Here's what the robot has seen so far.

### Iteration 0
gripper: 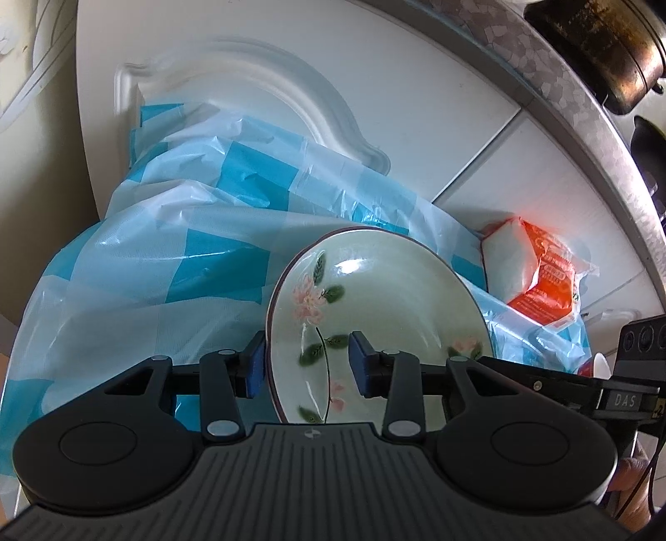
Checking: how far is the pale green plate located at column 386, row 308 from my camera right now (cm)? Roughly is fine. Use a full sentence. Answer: The pale green plate located at column 386, row 308 lies at roughly 20cm from the camera.
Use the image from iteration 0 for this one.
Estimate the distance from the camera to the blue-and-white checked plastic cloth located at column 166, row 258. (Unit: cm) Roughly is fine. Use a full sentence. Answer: The z-distance from the camera to the blue-and-white checked plastic cloth located at column 166, row 258 is 15cm.

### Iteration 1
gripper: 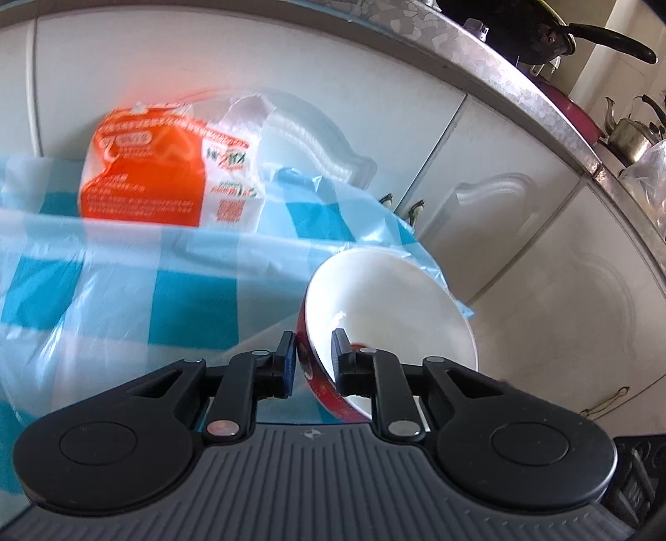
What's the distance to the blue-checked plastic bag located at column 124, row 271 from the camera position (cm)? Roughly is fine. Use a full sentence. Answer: Measured from the camera, the blue-checked plastic bag located at column 124, row 271 is 16cm away.
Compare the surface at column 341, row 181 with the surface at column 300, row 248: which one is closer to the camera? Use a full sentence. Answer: Of the surface at column 300, row 248 and the surface at column 341, row 181, the one nearer the lens is the surface at column 300, row 248.
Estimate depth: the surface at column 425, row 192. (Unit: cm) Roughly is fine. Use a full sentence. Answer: Along the camera's viewing axis, the surface at column 425, row 192 is 36cm out.

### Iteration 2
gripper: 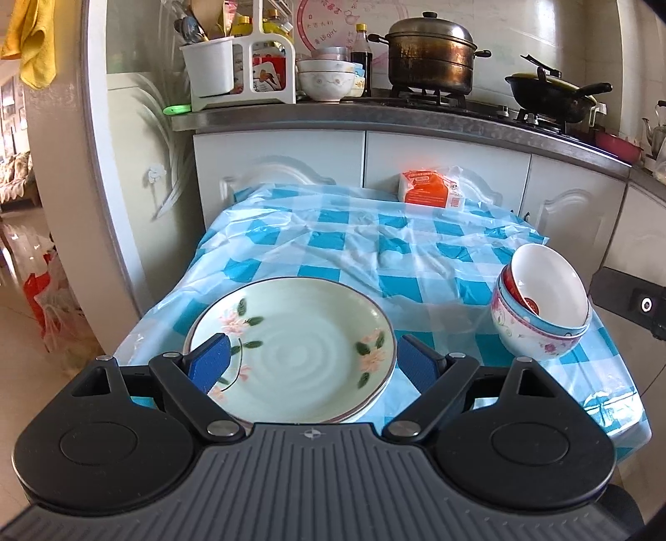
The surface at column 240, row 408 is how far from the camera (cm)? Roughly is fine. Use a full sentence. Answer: From the lens, the surface at column 240, row 408 is about 21cm away.
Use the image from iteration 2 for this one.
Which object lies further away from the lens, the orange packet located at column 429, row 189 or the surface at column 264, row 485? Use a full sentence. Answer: Depth comparison of the orange packet located at column 429, row 189 and the surface at column 264, row 485: the farther is the orange packet located at column 429, row 189.
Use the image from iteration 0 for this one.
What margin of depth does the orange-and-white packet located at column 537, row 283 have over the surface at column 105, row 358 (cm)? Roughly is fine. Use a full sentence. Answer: How much farther the orange-and-white packet located at column 537, row 283 is than the surface at column 105, row 358 from the camera: 13cm.
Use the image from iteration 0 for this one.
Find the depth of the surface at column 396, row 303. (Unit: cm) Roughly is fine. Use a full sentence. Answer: The surface at column 396, row 303 lies at roughly 20cm from the camera.
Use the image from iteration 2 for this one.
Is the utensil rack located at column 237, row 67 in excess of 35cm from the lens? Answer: Yes.
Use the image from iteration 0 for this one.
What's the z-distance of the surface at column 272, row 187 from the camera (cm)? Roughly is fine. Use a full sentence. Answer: From the lens, the surface at column 272, row 187 is about 21cm away.
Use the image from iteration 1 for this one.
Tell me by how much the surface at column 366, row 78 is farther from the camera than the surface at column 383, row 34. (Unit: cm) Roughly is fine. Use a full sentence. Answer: The distance from the camera to the surface at column 366, row 78 exceeds that to the surface at column 383, row 34 by 4cm.
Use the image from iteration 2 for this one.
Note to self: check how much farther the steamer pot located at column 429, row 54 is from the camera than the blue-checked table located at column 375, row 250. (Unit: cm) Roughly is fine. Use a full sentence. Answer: Relative to the blue-checked table located at column 375, row 250, the steamer pot located at column 429, row 54 is further back by 16cm.
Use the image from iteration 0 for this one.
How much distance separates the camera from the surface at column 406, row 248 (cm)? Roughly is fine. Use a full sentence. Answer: The camera sees the surface at column 406, row 248 at a depth of 21cm.
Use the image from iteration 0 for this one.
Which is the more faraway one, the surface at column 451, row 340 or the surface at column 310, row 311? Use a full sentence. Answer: Between the surface at column 451, row 340 and the surface at column 310, row 311, the object deeper in the scene is the surface at column 451, row 340.
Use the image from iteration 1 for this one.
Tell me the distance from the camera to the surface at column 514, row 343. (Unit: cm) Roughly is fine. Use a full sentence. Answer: The camera sees the surface at column 514, row 343 at a depth of 59cm.
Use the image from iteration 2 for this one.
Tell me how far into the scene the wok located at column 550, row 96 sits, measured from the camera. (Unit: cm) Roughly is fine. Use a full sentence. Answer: Judging by eye, the wok located at column 550, row 96 is 58cm from the camera.
